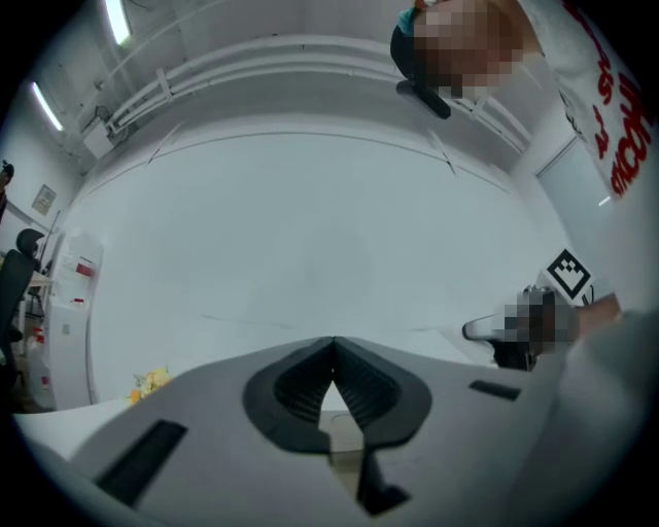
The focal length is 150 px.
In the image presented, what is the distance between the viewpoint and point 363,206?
0.64 m

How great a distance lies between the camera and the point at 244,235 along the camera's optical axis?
0.55 metres

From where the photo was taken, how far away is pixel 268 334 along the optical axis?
1.466ft

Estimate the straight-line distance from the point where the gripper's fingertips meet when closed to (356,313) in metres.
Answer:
0.41

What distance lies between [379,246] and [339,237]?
16.0cm

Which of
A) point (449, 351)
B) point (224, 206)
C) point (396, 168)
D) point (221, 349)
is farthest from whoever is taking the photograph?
point (396, 168)

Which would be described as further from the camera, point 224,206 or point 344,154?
point 344,154

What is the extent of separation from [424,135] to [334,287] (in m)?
1.56

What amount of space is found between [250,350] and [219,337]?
0.387 feet

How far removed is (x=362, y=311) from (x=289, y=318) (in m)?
0.24

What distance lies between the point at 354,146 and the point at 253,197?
0.64 m

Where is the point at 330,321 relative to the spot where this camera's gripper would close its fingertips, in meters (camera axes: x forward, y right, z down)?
(0.370, -0.010, 0.137)

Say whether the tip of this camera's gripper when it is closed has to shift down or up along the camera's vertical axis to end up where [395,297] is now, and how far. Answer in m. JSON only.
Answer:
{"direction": "down", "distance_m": 0.074}

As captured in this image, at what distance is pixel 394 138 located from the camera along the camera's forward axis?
86.2 cm

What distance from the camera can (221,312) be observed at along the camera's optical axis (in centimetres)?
45.0

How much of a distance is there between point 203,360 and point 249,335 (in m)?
0.21

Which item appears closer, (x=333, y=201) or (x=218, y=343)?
(x=218, y=343)

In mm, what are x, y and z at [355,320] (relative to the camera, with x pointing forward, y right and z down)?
(488, 82, 191)

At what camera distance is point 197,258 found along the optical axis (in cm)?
49.9

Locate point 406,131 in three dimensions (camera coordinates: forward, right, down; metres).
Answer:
(1.010, 0.642, -1.119)

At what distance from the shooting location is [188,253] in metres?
0.50

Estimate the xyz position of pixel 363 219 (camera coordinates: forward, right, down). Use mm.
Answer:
(618, 137, -176)

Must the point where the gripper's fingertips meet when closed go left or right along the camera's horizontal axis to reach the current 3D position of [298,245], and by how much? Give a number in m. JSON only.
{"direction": "left", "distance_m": 0.126}

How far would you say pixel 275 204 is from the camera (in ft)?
1.99

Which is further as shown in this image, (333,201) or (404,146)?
(404,146)

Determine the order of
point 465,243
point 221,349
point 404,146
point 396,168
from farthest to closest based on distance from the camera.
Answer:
point 404,146, point 396,168, point 465,243, point 221,349

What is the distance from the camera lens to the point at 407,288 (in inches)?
21.31
